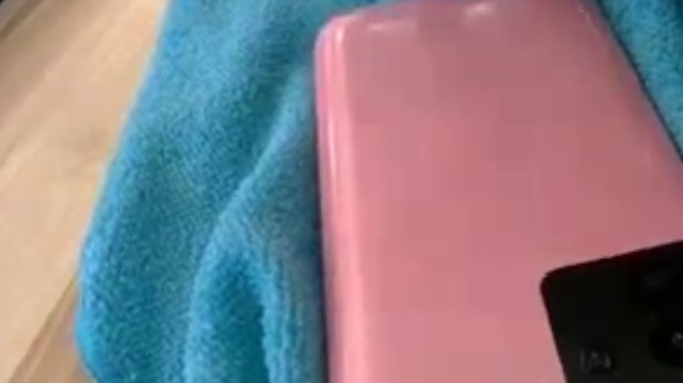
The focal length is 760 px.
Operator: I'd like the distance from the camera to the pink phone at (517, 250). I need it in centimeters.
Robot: About 13.3 cm from the camera.
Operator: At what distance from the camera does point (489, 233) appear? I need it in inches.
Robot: Its depth is about 5.4 in.
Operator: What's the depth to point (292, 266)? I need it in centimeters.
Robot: It's 14.8 cm away.
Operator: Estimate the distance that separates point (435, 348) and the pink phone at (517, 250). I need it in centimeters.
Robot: roughly 2.5 cm
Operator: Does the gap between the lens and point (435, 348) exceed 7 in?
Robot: No
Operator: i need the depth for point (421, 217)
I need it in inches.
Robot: Its depth is about 5.7 in.
